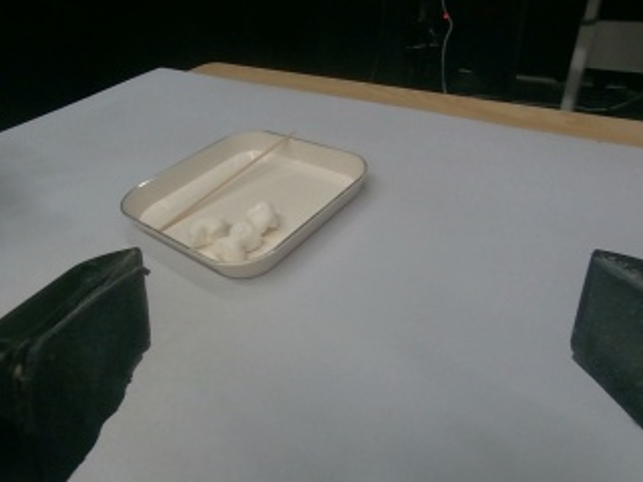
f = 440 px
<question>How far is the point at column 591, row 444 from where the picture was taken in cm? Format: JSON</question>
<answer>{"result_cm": 17.7}</answer>
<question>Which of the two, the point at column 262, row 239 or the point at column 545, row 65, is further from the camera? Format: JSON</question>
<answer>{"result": "point at column 545, row 65"}</answer>
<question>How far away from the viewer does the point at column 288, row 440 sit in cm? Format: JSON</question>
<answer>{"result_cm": 19.1}</answer>
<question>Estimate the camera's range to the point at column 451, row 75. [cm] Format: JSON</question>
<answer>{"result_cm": 185.1}</answer>
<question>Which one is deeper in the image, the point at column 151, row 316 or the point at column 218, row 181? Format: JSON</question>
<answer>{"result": "point at column 218, row 181"}</answer>
